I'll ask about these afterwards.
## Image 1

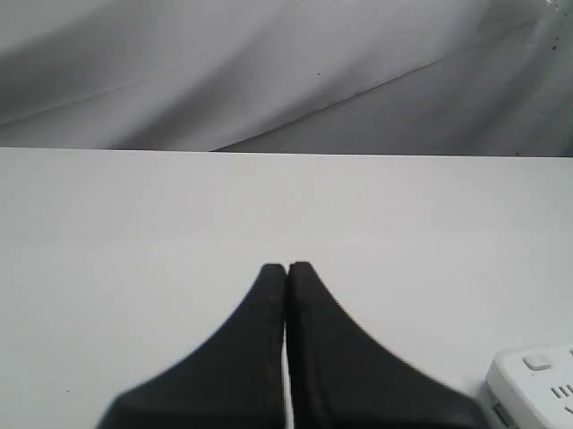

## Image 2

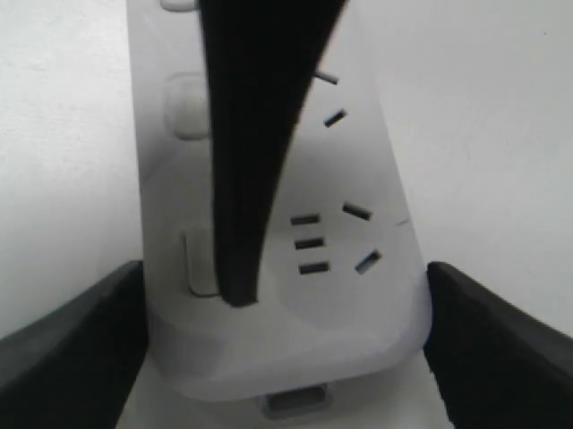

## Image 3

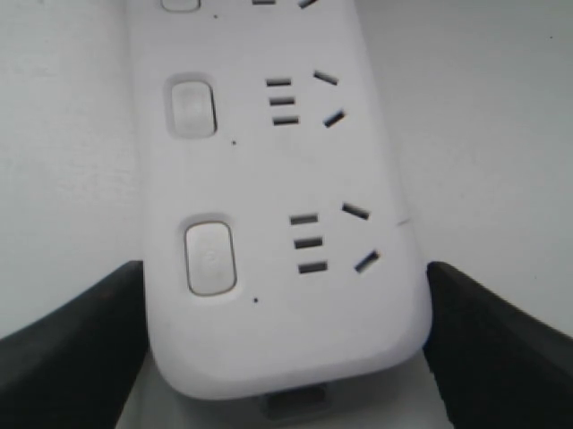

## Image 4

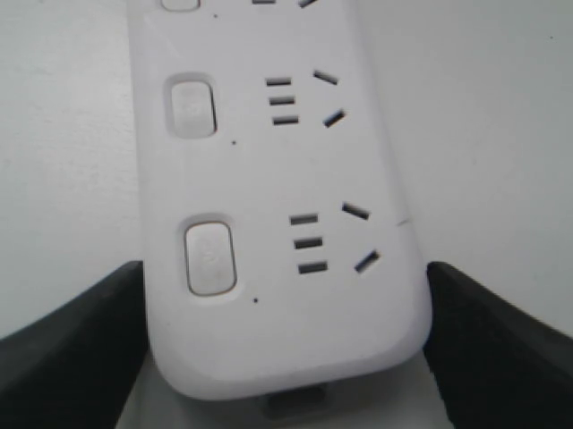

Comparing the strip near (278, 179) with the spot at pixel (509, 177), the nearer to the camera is the strip near (278, 179).
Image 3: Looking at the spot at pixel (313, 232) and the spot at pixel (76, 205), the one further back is the spot at pixel (76, 205).
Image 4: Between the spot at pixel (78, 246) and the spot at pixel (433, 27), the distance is 151 millimeters.
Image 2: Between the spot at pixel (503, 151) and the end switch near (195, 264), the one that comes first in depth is the end switch near (195, 264).
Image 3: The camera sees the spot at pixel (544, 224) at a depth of 151 millimeters.
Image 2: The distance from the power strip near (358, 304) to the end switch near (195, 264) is 39 millimeters.
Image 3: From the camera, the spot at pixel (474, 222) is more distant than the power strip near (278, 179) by 35 millimeters.
